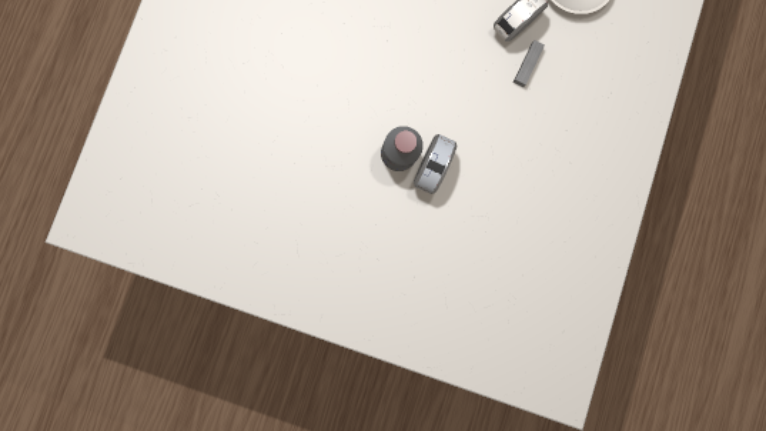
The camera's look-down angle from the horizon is 85 deg.
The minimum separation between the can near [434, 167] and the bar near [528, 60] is 6in.
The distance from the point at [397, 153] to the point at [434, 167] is 2in.
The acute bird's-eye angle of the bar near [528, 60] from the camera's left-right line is 64 deg.
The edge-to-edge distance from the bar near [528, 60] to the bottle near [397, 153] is 7in.
